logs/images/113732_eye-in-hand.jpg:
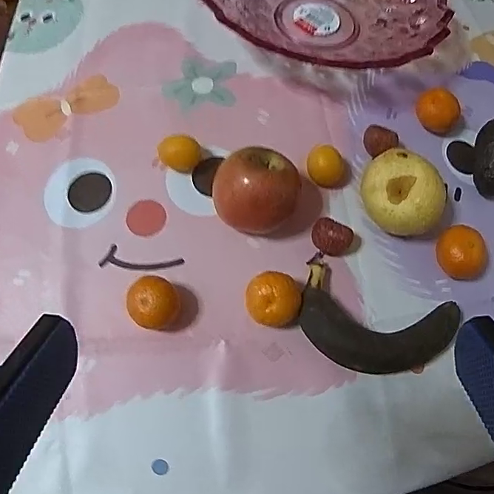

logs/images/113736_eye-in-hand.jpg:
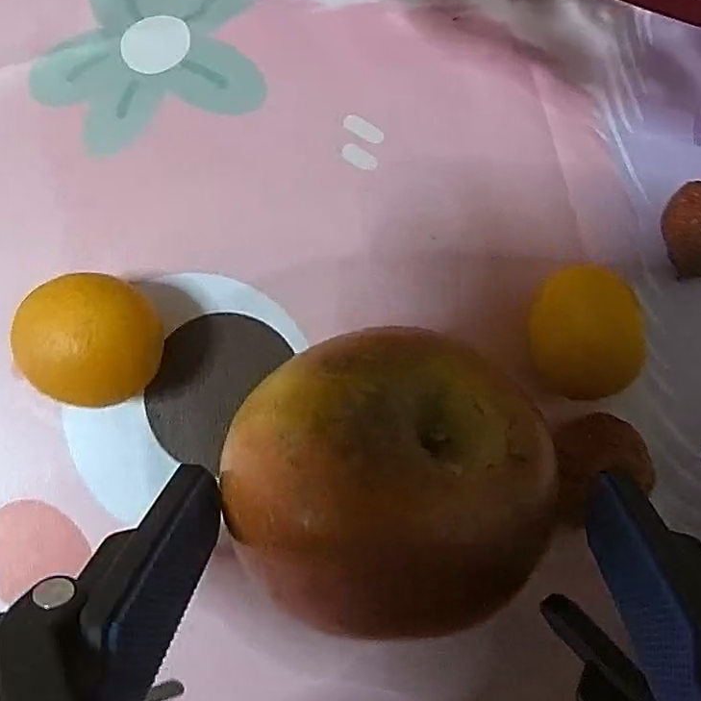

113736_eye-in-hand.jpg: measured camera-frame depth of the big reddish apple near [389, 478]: 93 mm.
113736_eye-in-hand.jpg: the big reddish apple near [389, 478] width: 61 mm.
